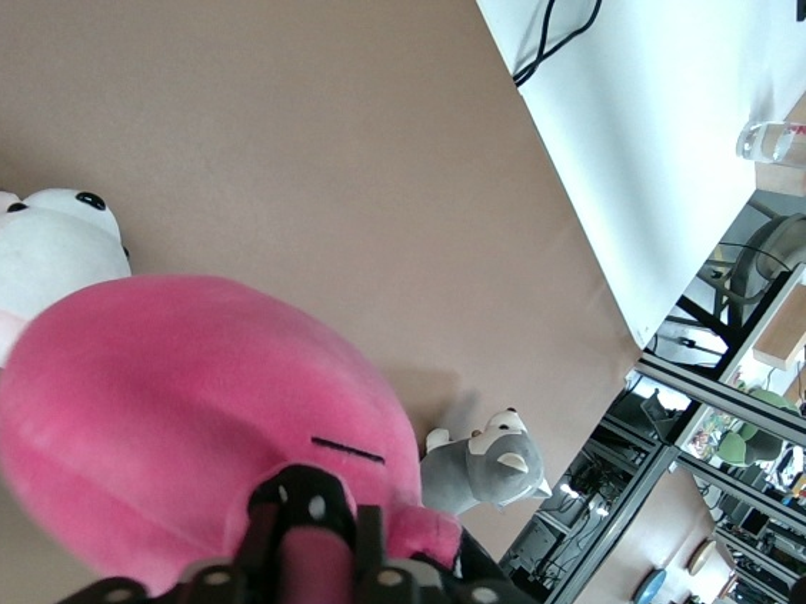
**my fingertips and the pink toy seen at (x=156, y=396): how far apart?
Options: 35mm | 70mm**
70mm

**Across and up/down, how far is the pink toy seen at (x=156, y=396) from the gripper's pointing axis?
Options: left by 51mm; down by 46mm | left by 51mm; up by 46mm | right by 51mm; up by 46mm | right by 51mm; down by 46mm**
left by 51mm; up by 46mm

